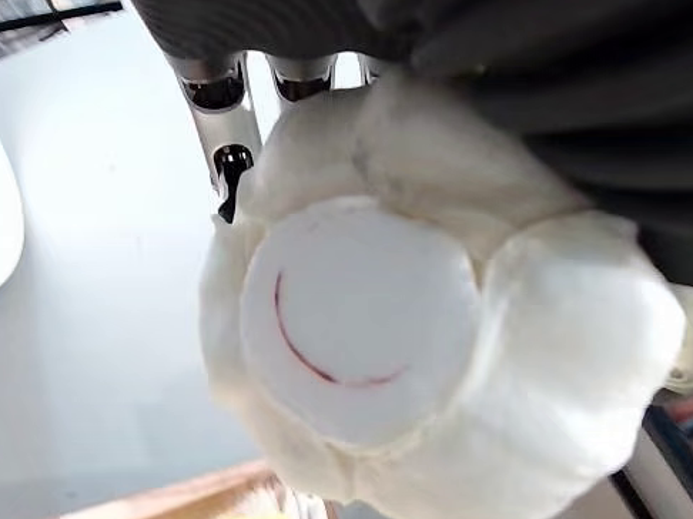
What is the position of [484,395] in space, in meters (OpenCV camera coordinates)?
(0.021, 0.021, 0.065)

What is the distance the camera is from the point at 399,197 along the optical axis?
0.240 feet

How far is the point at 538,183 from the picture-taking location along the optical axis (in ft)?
0.22

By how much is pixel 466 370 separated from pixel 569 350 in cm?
1.5

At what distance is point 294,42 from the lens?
83mm

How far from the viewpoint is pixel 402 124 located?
0.07 m

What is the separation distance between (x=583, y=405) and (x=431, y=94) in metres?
0.05

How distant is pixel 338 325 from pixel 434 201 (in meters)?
0.03

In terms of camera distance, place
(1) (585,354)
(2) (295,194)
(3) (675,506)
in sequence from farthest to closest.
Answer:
1. (3) (675,506)
2. (2) (295,194)
3. (1) (585,354)

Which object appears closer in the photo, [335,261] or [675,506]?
[335,261]

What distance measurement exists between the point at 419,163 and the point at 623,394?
0.156 feet

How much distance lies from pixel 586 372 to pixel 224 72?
0.328 ft

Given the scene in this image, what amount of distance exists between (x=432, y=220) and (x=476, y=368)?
0.03 m

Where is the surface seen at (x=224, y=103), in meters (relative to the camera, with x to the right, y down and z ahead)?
(-0.033, -0.042, 0.122)

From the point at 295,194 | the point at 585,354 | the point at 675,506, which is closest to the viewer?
the point at 585,354

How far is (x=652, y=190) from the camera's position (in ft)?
0.19

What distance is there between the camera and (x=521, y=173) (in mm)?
66

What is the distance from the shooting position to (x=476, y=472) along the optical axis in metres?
0.07

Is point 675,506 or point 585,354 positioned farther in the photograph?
point 675,506

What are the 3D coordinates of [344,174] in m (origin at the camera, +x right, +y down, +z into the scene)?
(0.000, -0.015, 0.078)

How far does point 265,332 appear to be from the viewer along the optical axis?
0.08 metres

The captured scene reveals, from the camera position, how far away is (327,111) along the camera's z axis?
0.09 metres

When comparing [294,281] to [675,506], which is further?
[675,506]
